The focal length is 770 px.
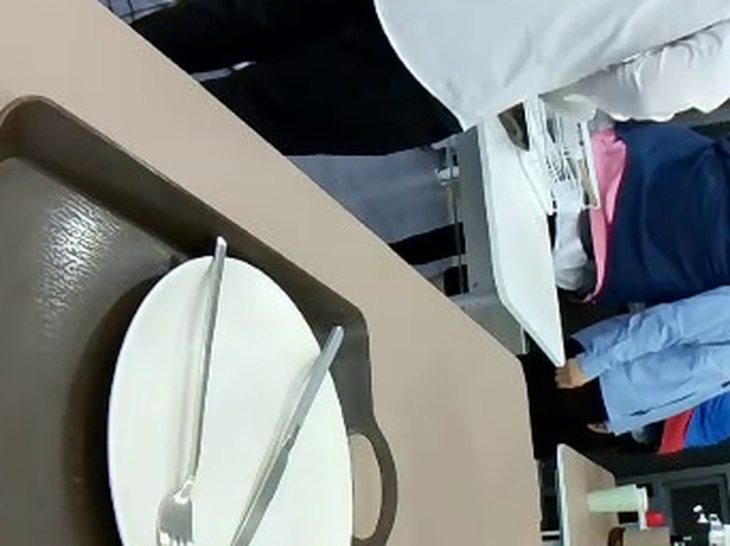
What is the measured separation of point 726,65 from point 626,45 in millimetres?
152

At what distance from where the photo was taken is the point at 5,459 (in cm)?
30.9

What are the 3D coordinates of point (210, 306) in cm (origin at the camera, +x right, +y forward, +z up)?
(-9.1, 44.8, -1.8)

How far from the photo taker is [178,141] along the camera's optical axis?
485mm

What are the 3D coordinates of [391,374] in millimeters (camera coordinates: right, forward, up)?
(25, 734, -96)

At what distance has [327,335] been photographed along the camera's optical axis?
1.941ft

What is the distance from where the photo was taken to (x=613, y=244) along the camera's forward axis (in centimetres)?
180.2

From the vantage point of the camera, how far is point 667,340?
172.2cm

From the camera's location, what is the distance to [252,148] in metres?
0.574

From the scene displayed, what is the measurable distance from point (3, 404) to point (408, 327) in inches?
20.99

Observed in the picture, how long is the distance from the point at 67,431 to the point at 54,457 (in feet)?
0.051

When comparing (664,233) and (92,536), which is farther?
(664,233)

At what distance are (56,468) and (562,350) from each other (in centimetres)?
151.4

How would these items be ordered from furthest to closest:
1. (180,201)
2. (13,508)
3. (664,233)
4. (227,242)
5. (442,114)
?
(664,233), (442,114), (227,242), (180,201), (13,508)

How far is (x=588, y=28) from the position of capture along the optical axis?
101.7 centimetres

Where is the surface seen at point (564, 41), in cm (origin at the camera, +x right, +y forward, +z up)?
(27.6, 103.8, 33.1)

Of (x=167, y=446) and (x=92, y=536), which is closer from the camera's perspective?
(x=92, y=536)

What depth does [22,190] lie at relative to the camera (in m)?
0.354

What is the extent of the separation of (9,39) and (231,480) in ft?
0.914

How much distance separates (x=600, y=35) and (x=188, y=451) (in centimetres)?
86.1

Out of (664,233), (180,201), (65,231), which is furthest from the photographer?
(664,233)

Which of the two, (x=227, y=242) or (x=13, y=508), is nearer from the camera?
(x=13, y=508)

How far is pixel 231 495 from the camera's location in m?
0.440
